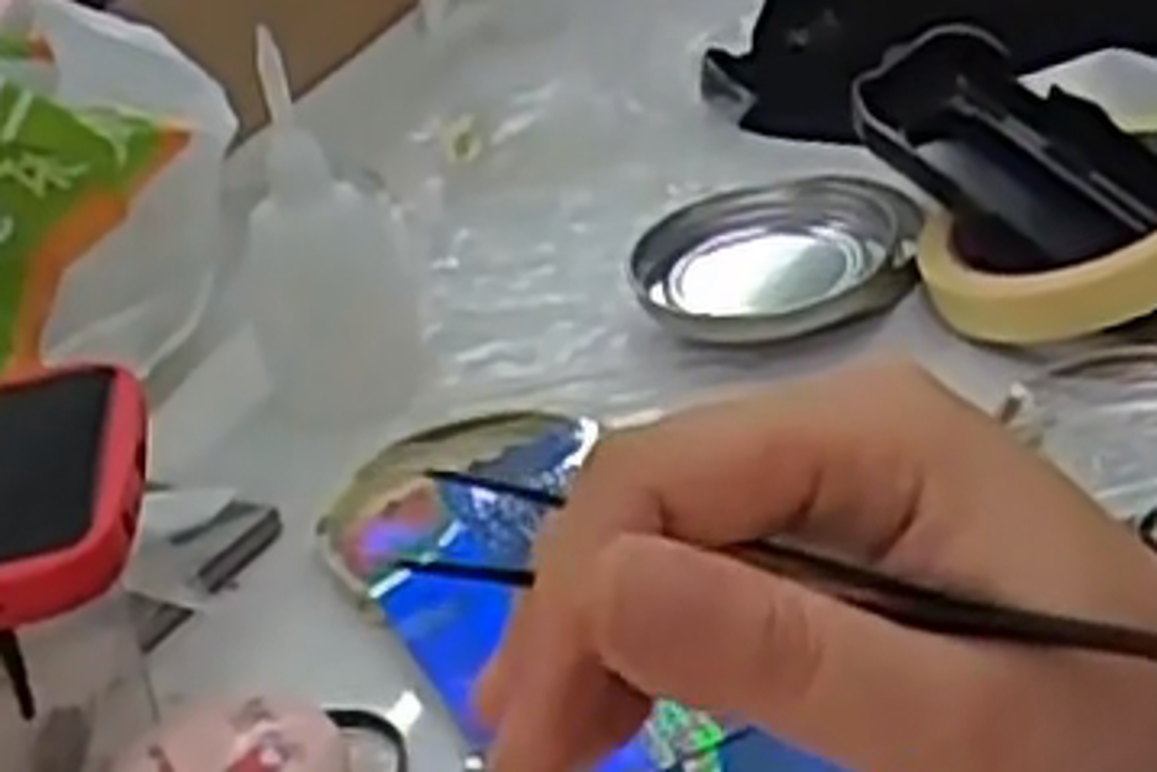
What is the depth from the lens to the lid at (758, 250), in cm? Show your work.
Edge pixels: (627, 279), (924, 221)
True span parallel to the image plane: about 9.1 cm
Span in the image = sqrt((924 - 627)^2 + (279 - 221)^2) = 303 px
Focal length: about 1940 px
Distance from the camera = focal length * true span / span in the image = 1940 * 9.1 / 303 = 58.3 cm
